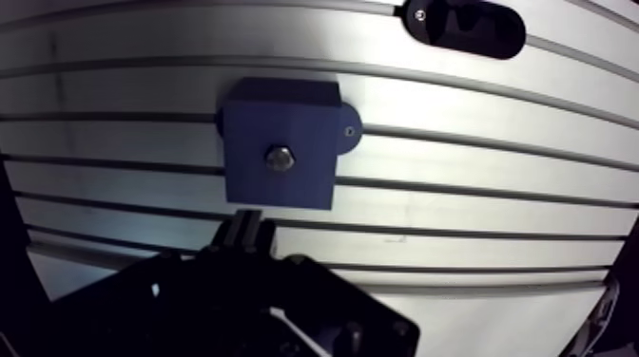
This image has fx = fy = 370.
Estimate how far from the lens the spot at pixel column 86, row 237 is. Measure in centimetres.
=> 37.2 cm.
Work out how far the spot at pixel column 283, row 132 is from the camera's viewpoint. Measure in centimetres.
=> 22.6 cm.
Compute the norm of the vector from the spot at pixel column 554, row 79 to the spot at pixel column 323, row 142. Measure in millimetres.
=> 223 mm.
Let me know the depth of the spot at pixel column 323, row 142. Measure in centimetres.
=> 22.8 cm.
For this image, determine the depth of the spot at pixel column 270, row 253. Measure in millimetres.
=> 146 mm.
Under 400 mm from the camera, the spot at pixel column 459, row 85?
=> Yes.
